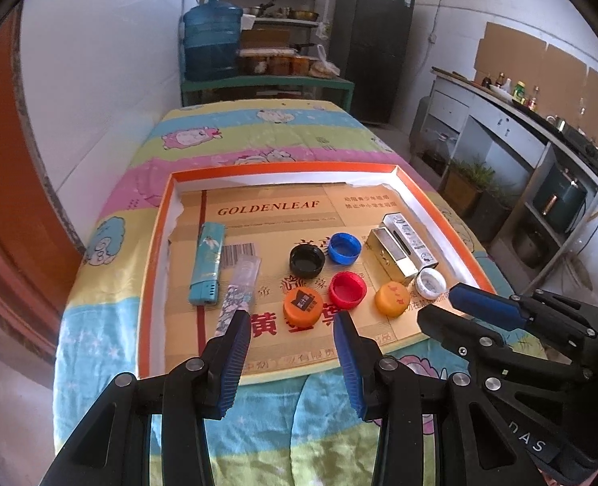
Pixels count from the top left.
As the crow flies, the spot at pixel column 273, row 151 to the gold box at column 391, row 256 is 10.1 inches.
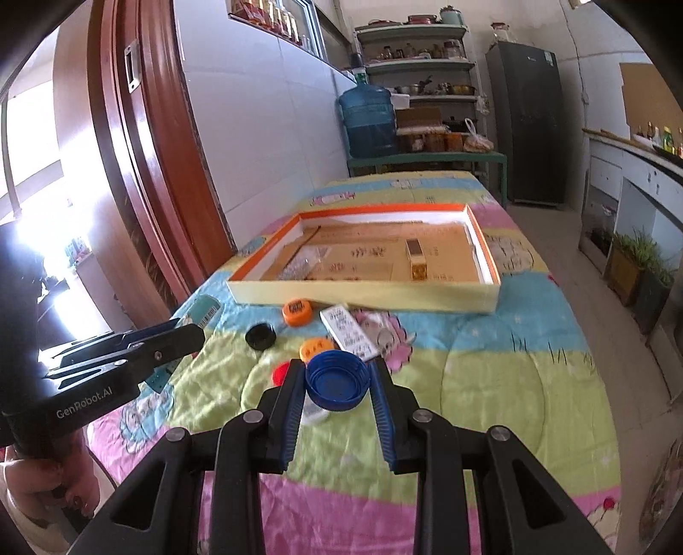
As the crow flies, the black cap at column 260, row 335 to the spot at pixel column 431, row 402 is 6.6 inches.
